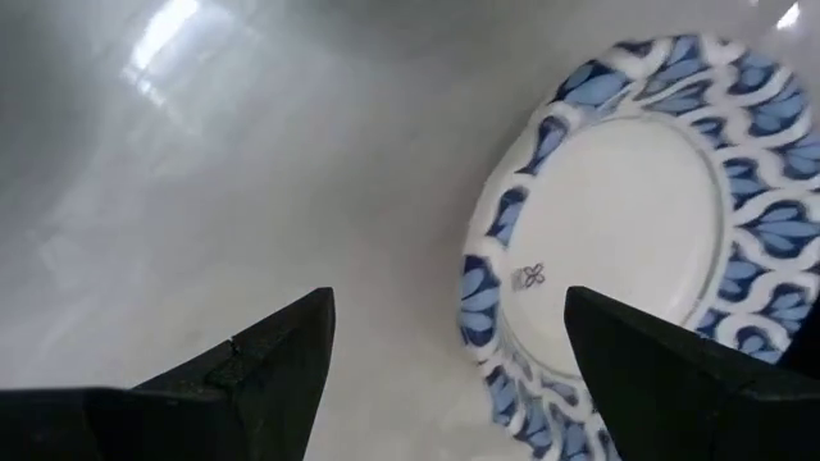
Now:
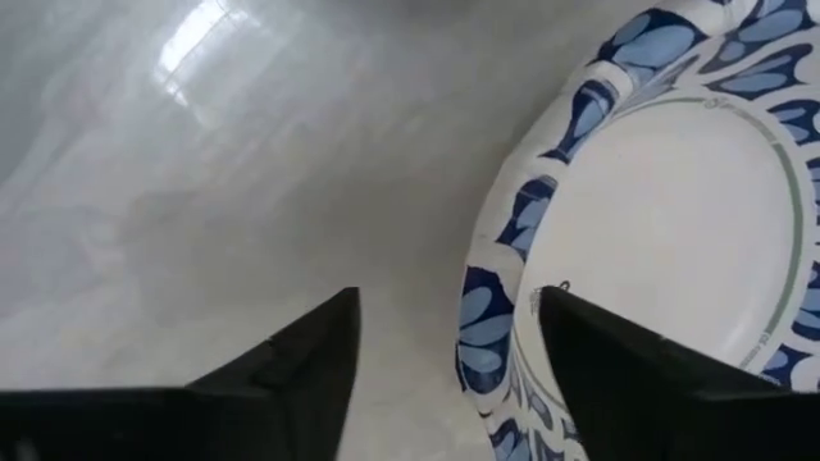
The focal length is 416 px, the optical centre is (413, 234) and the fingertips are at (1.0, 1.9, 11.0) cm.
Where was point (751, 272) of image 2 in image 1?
[686, 250]
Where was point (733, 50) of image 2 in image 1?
[656, 85]
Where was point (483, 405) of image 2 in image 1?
[480, 355]
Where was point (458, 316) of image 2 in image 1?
[459, 290]
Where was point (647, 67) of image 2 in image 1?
[591, 104]
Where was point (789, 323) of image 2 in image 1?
[716, 289]
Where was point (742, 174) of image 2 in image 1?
[675, 174]
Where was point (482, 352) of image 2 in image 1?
[477, 316]
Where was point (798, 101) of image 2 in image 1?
[710, 118]
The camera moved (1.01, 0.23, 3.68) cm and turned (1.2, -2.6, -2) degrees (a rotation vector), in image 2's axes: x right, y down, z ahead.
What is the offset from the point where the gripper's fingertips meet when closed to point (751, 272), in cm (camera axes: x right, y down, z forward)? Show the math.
Match in image 1: (686, 250)
Lens distortion: small
Without the rotation = (686, 250) rotated by (-1.2, 2.6, 2) degrees = (713, 270)
Disparity in x = 713 - 751 = -38 px
Pixels from centre = 713 - 413 = 300 px
Depth = (focal length * move right - pixels from centre * move ahead) / disparity = (416 * 1.01 - 300 * 3.68) / (-38) = (420.16 - 1104) / (-38) = -683.84 / (-38) = 18.0 cm
Right of the camera ≈ 14.8 cm
Down from the camera ≈ 1.6 cm
Offset = (right, down, depth) - fingertips = (14.8, 1.6, 18.0) - (1.0, 1.9, 11.0) = (13.8, -0.3, 7.0) cm
Is that point where the fingertips would close? no
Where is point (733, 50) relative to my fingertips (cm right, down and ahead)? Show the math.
Match in image 1: (656, 85)
Lens distortion: small
Without the rotation = (656, 85) rotated by (-1.2, 2.6, 2) degrees = (685, 100)
Disparity in y = 100 - 50 = 50 px
Pixels from centre = 100 - 234 = -134 px
Depth = (focal length * move down - pixels from centre * move ahead) / disparity = (416 * 0.23 - (-134) * 3.68) / 50 = (95.68 - (-493.12)) / 50 = 588.8 / 50 = 11.8 cm
Right of the camera = (x - centre x) * depth / focal length = (733 - 413) * 11.8 / 416 = 9.1 cm
Down from the camera = (y - centre y) * depth / focal length = (50 - 234) * 11.8 / 416 = -5.2 cm
Offset = (right, down, depth) - fingertips = (9.1, -5.2, 11.8) - (1.0, 1.9, 11.0) = (8.1, -7.1, 0.8) cm
Is that point where the fingertips would close? no
